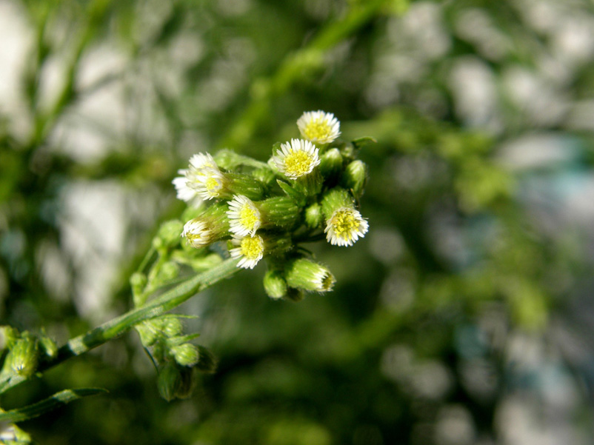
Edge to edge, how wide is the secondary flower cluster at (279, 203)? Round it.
2 centimeters
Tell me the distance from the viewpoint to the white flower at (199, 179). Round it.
7 centimeters
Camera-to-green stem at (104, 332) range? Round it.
7 centimeters
